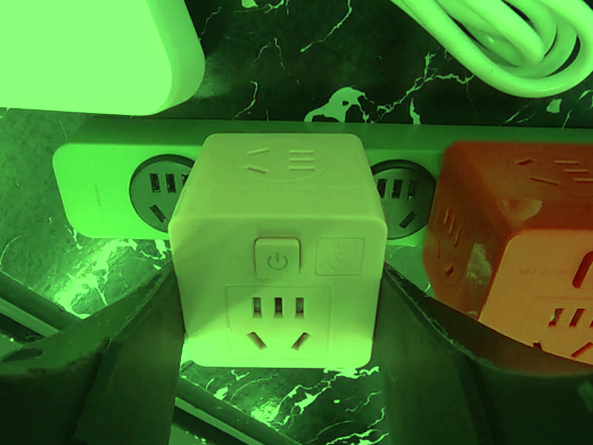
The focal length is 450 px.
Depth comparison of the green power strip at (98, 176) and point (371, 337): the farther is the green power strip at (98, 176).
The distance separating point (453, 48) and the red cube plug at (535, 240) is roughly 7.6 centimetres.
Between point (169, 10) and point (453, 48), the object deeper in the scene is point (453, 48).
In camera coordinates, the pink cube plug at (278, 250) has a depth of 11.9 centimetres.
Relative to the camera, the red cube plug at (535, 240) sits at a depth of 12.0 centimetres.
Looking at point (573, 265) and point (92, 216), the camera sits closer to point (573, 265).
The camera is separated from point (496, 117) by 19.4 centimetres.
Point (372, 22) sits 17.3 centimetres from the camera.
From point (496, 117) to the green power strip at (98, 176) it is 17.0 centimetres.
